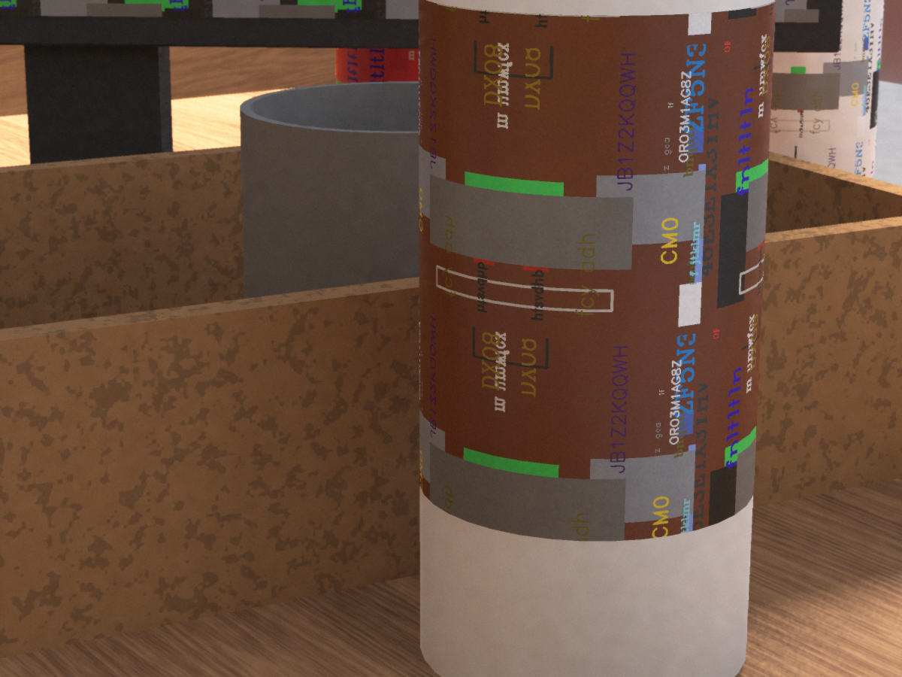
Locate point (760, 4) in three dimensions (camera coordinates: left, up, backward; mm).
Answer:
(-63, 68, -419)

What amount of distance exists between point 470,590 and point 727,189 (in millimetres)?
103

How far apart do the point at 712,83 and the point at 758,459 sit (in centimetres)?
17.7

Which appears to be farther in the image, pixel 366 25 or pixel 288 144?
pixel 366 25

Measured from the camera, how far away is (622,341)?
419 mm

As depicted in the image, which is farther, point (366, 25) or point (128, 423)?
point (366, 25)

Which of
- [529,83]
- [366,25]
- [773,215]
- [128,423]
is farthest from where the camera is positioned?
[366,25]

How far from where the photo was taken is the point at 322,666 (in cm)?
46.5

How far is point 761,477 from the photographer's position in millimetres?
565

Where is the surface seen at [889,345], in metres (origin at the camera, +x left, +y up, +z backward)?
(-0.124, -0.002, -0.576)

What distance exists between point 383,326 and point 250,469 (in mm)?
47

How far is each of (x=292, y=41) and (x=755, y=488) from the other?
1.089ft

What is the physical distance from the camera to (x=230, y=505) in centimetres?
48.8

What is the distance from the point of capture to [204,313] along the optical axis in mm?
474

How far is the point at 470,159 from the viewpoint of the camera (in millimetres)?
420

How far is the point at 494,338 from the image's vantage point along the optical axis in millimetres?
426

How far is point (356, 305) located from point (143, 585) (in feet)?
0.274

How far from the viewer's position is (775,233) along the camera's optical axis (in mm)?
557

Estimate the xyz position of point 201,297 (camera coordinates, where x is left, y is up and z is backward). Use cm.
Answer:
(8.3, 1.4, -68.1)

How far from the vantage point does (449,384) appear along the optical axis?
439 millimetres

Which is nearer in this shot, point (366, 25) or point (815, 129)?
point (366, 25)

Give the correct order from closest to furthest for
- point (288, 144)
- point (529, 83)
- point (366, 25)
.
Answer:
point (529, 83), point (288, 144), point (366, 25)

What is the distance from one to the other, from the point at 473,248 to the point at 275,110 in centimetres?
19.0
